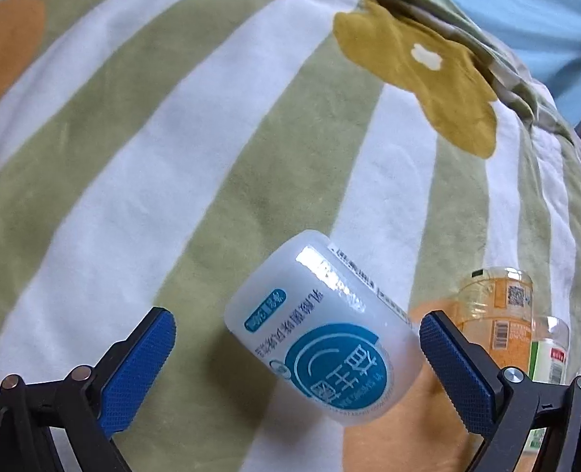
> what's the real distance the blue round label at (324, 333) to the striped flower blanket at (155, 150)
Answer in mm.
145
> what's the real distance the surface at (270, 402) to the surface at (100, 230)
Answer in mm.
127
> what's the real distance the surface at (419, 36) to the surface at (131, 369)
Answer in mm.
445
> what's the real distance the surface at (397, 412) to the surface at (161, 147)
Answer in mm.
217
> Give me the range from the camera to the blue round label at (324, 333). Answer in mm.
98
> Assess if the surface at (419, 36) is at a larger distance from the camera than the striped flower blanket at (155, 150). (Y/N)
Y.
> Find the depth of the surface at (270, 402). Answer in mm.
134
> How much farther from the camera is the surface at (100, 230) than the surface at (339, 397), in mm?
40
